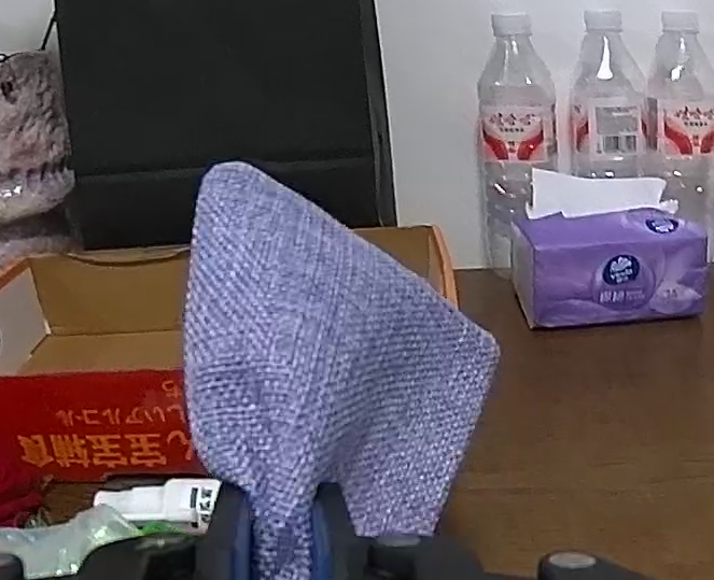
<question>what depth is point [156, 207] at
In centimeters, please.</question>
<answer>Approximately 63.2 cm.</answer>
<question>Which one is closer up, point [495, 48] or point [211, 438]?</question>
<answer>Looks like point [211, 438].</answer>
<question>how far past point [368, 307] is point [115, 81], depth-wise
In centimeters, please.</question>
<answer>I'd say 43.3 cm.</answer>
